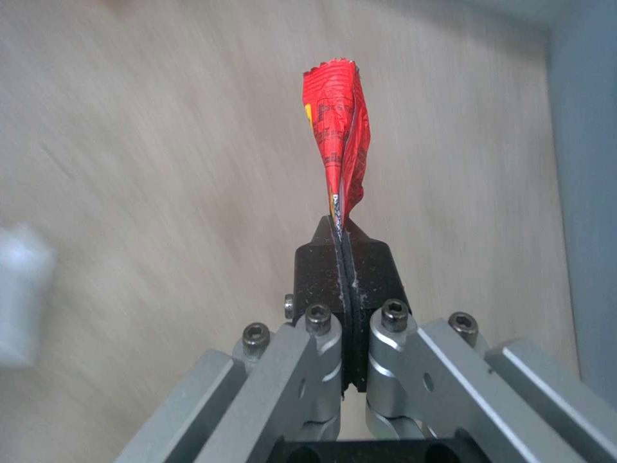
1. How far from the red wrapper at <337, 141> is the spot at <340, 131>? In cm, please.
~0.4 centimeters.
2. how far apart the spot at <349, 258> and the spot at <337, 155>
In cm, please.
~3.4 centimeters.
3. In this picture, how far from the camera is the red wrapper at <337, 141>? In cm, please.
~13.0 centimeters.
